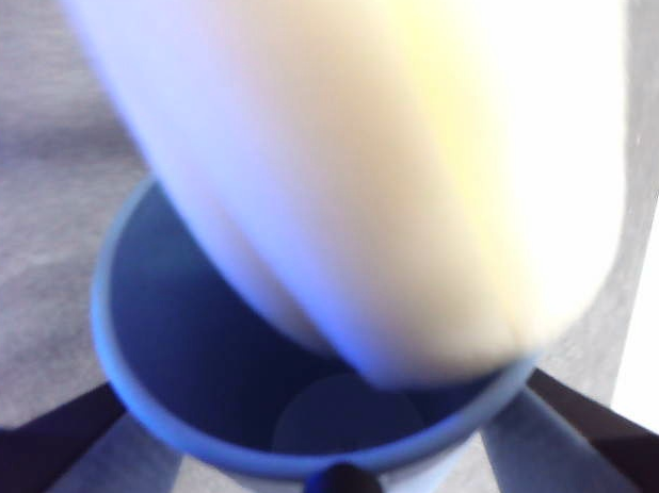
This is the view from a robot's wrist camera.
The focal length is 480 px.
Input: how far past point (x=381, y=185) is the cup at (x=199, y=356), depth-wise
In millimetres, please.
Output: around 32 mm
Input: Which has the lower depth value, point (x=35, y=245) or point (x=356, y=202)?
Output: point (x=356, y=202)
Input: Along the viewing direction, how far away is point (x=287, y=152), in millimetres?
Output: around 70 mm
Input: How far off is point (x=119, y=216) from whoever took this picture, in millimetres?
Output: around 85 mm
